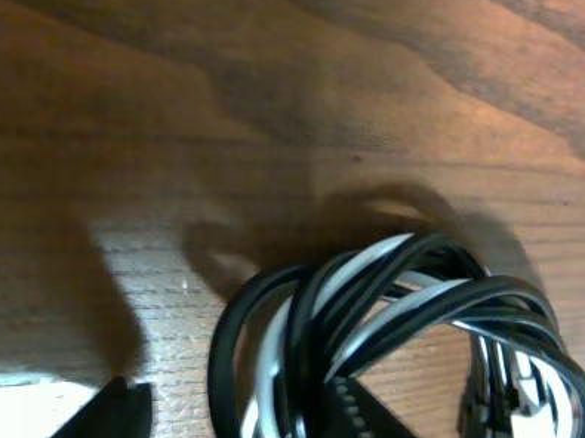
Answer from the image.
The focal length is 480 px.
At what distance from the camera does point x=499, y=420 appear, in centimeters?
around 14.3 cm
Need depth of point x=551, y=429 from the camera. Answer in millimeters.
around 138 mm
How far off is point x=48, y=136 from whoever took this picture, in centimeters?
around 7.1 cm
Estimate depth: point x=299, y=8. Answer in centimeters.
around 8.2 cm
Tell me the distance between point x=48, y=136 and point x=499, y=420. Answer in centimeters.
around 13.9 cm
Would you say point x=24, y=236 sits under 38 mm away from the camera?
no
